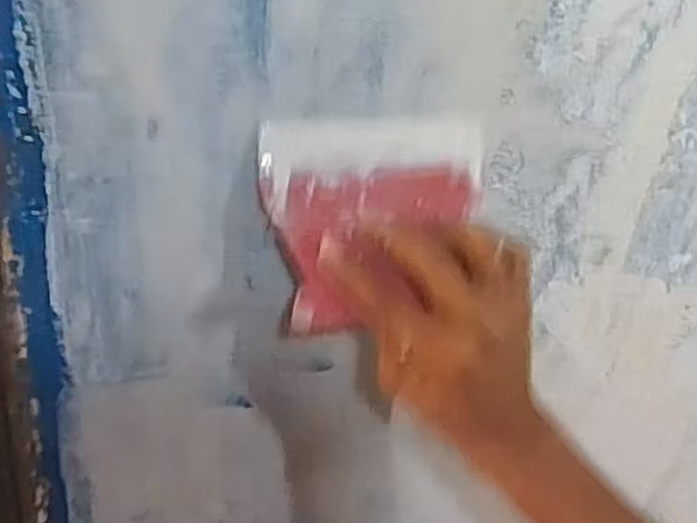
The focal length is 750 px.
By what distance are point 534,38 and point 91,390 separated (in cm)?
32.3

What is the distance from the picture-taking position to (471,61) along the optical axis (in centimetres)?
40.5

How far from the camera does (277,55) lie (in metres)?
0.38

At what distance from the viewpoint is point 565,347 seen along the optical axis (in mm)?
515

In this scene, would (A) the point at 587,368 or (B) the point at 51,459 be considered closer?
(B) the point at 51,459

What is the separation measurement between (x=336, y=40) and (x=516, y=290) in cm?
15.9

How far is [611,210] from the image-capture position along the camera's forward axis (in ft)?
1.56

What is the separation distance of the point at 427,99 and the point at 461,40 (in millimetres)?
36

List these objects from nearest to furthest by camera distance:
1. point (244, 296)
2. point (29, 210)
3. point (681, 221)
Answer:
point (29, 210)
point (244, 296)
point (681, 221)

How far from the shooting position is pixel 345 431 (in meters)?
0.51

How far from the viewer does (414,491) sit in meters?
0.55

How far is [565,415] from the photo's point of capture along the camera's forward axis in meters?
0.54

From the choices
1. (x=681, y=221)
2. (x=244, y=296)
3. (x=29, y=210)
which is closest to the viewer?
(x=29, y=210)

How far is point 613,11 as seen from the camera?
1.357 ft

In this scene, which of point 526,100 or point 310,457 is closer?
point 526,100

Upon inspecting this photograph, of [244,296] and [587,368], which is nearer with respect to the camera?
[244,296]

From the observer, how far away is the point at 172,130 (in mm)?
390

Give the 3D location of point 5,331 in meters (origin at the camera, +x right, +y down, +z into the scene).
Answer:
(-0.182, 0.037, 0.410)

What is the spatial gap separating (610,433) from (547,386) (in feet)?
0.27

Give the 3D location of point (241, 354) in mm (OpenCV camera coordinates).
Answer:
(-64, 56, 458)

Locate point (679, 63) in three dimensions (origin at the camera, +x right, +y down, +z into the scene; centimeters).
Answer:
(19.8, -11.9, 43.8)

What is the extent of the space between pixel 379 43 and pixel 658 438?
0.40m
